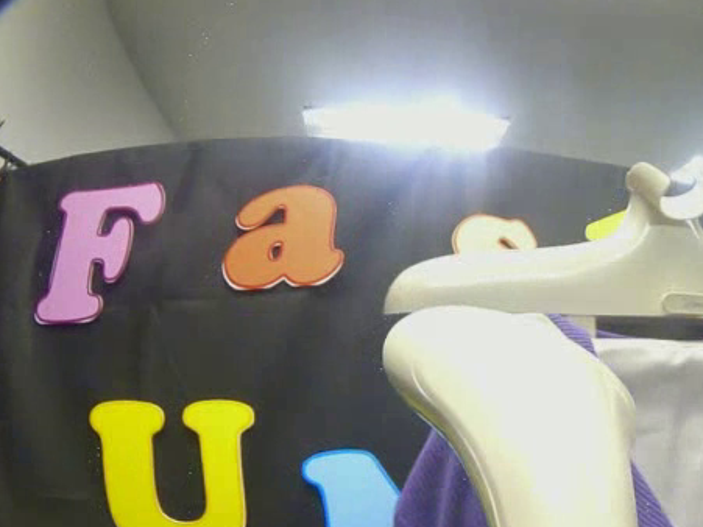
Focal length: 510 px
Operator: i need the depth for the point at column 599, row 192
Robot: 107.4 centimeters
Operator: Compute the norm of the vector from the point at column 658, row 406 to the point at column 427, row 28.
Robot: 201.1 centimeters
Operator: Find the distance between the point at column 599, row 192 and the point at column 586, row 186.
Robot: 3.4 centimeters
